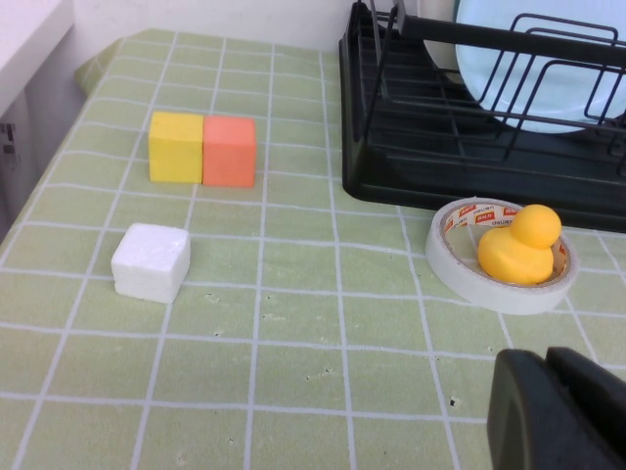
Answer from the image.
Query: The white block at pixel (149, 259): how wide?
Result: Approx. 4.2 cm
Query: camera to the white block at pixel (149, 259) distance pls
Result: Approx. 31.8 cm
